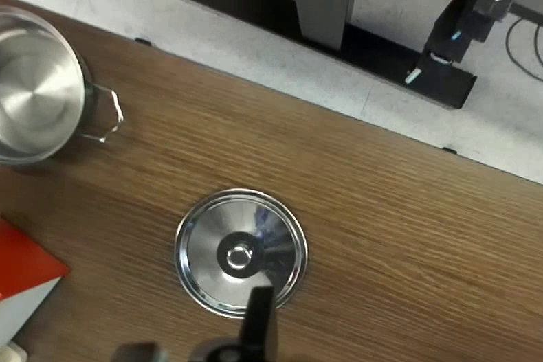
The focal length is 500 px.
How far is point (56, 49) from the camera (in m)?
0.366
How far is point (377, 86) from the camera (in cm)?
108.8
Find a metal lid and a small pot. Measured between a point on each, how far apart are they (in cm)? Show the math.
Metal lid: pixel (239, 246), depth ≈ 39.0 cm
Small pot: pixel (10, 88), depth ≈ 36.9 cm
Difference across the image ≈ 20.0 cm
Depth difference = 39.0 - 36.9 = 2.1 cm
Distance = √(difference across the image² + depth difference²) = √(20.0² + 2.1²) = 20.1 cm
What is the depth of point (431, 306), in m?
0.404
